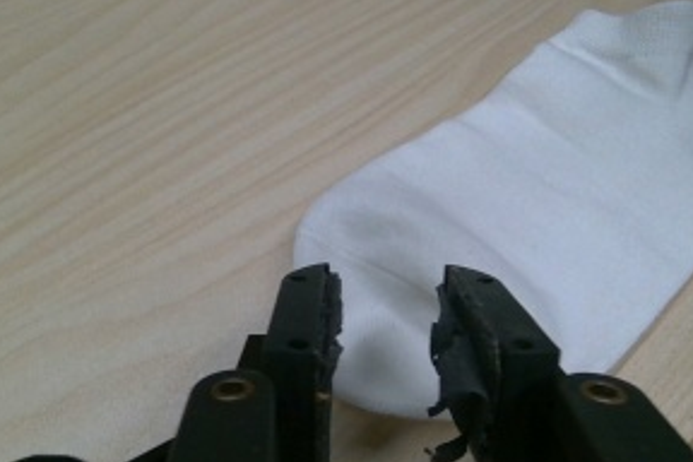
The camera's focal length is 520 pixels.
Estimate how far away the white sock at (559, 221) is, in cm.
15.7
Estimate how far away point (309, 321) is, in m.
0.08
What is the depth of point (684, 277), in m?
0.14
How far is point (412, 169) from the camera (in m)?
0.15
